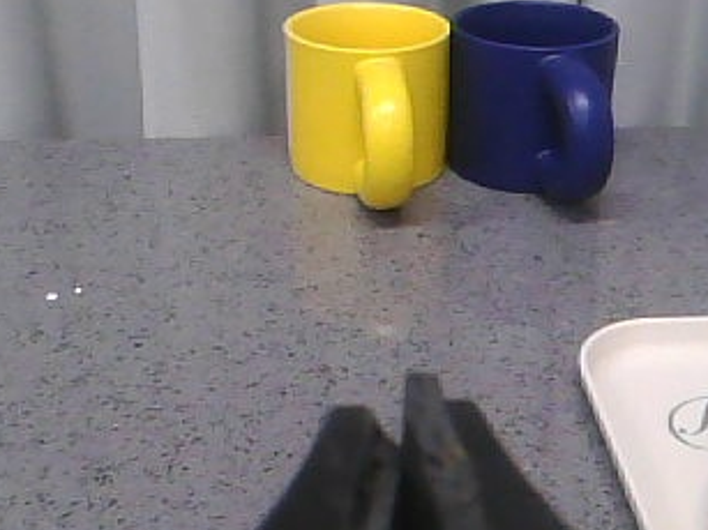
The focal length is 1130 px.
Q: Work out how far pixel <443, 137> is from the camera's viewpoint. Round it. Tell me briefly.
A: 24 inches.
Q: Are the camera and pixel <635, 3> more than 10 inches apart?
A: yep
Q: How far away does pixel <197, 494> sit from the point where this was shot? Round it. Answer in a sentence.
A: Pixel <197, 494> sits about 15 inches away.
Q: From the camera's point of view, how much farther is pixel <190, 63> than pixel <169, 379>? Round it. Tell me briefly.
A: 8 inches.
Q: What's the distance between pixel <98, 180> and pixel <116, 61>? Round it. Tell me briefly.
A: approx 4 inches
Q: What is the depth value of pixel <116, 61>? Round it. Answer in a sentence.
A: The depth is 27 inches.
